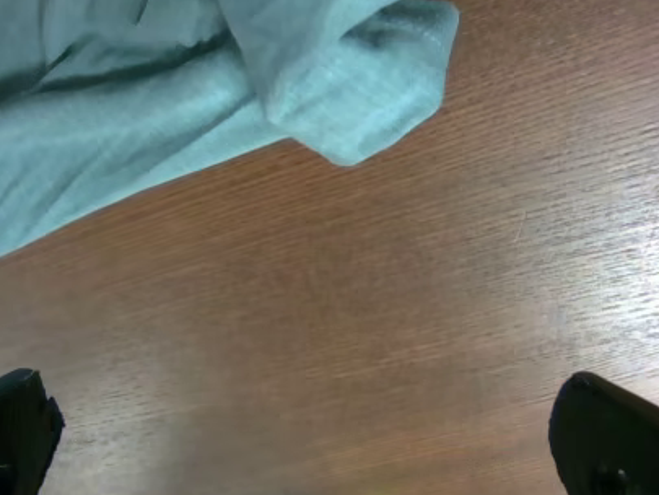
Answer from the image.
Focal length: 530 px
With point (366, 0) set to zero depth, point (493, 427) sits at 11 cm.
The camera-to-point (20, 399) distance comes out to 9 cm.
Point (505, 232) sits 23 cm from the camera.
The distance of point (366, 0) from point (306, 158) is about 8 cm.
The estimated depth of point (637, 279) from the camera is 23 cm.
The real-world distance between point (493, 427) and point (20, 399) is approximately 24 cm.
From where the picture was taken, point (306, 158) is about 23 cm away.
